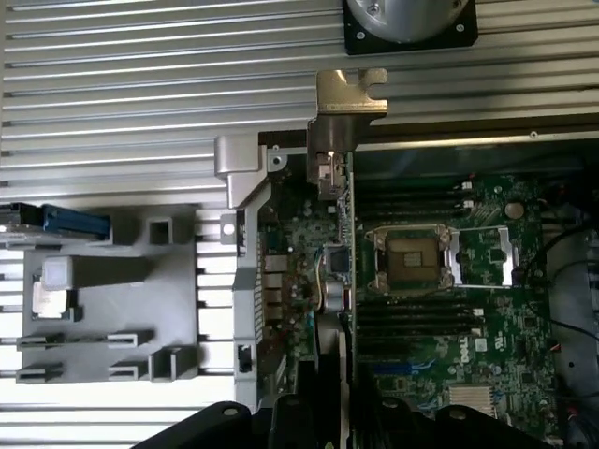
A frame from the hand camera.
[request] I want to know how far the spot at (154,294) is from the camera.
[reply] 447 mm
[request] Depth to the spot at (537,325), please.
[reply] 391 mm
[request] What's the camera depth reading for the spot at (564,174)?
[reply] 396 mm
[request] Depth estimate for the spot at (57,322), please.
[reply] 445 mm
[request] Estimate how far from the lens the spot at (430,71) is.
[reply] 448 mm
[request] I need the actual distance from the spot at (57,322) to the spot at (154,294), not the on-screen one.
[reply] 125 mm
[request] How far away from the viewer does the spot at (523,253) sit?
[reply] 399 mm
